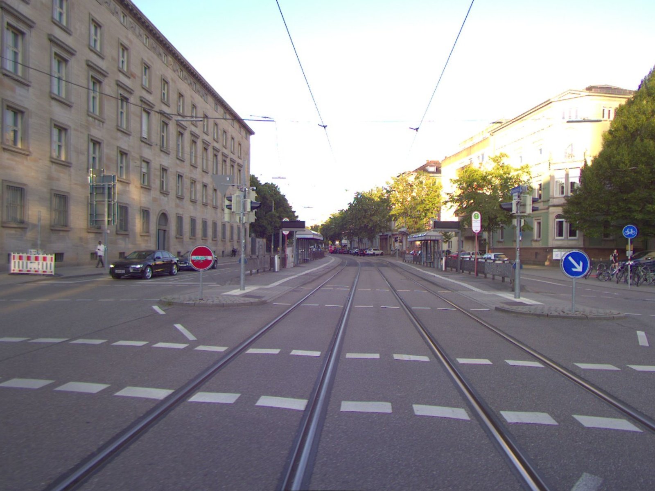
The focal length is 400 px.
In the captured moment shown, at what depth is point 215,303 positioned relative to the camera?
33.2ft

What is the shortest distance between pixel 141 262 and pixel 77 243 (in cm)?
1086

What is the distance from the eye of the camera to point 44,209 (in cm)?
2459

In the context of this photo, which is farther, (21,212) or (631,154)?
(631,154)

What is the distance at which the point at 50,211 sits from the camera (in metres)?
25.1

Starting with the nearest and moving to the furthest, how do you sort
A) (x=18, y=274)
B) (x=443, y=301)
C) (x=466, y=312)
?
(x=466, y=312) → (x=443, y=301) → (x=18, y=274)

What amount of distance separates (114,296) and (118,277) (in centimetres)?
863

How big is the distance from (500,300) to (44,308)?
39.4 feet

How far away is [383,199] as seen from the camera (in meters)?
66.7

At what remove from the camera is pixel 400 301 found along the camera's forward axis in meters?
11.7

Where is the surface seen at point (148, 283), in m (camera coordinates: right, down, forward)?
(-7.31, 1.49, 16.42)

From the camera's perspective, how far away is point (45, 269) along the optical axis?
2032 cm

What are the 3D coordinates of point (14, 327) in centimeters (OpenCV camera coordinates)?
(-566, 143, 722)

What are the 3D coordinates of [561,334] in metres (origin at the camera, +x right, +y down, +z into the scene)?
(4.26, 1.55, 7.35)

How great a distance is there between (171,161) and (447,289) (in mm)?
34055

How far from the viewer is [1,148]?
21656 mm

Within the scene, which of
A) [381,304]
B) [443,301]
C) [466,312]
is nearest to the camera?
[466,312]

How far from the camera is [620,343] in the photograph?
6516 mm

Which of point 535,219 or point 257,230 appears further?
point 257,230

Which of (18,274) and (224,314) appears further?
(18,274)

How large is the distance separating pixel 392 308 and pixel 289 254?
21.0 metres

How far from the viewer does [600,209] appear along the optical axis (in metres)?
31.8

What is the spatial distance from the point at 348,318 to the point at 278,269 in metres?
16.3
